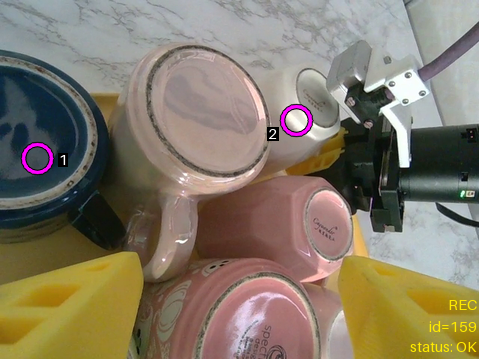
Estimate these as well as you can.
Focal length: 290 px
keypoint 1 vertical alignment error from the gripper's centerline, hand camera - up 1.6 centimeters
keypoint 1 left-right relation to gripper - left
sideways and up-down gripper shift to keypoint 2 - right 3.5 centimeters, then up 1.1 centimeters
